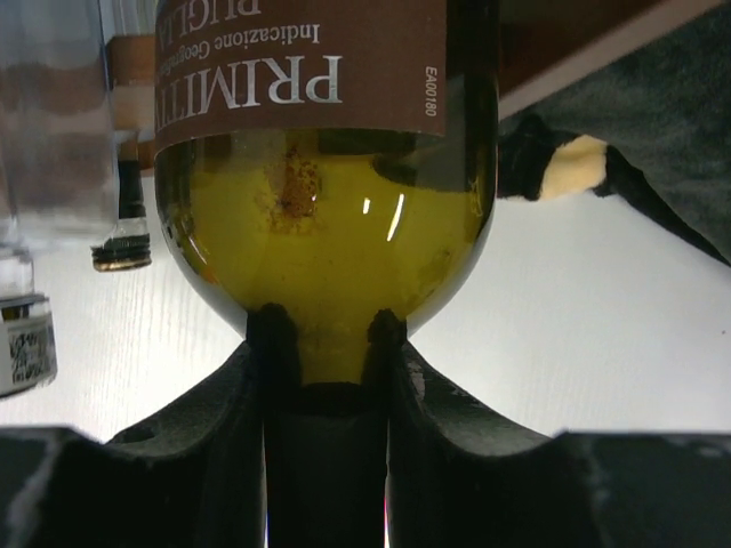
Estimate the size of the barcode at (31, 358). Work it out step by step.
Physical span ≈ 1.2 cm
Edges: (30, 330), (32, 381)
Span in pixels = √((32 - 30)² + (381 - 330)²) = 51 px
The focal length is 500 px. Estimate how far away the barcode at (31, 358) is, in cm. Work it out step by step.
Distance = focal length × physical span / span in pixels = 500 × 1.2 / 51 = 11.8 cm
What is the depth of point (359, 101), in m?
0.087
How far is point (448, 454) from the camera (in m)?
0.063
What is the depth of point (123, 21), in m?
0.146
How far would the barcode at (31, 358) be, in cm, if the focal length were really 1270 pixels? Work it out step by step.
Distance = focal length × physical span / span in pixels = 1270 × 1.2 / 51 = 29.9 cm
